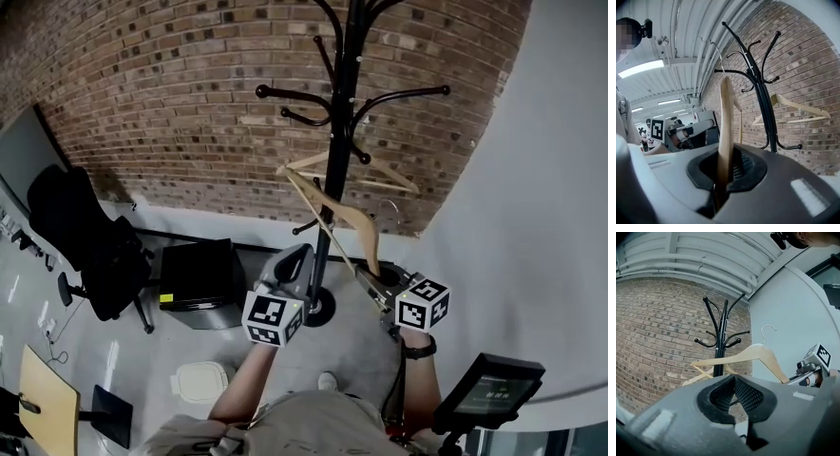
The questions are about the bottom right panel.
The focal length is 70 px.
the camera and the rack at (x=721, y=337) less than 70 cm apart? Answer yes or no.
Yes.
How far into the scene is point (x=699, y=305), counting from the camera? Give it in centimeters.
About 79 cm.
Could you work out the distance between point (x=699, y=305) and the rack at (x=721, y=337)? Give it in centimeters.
About 75 cm.
